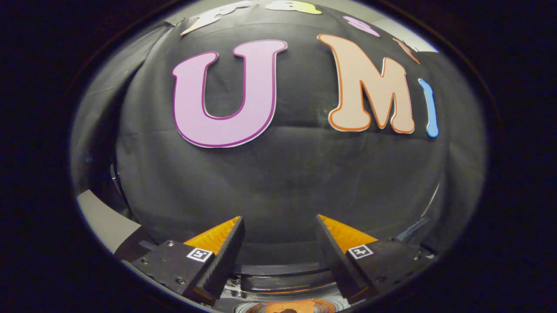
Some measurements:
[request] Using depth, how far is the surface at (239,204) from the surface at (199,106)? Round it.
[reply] They're about 0.26m apart.
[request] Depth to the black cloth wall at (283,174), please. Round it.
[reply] Depth: 0.29m.
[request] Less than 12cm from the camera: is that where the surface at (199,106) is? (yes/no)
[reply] No.
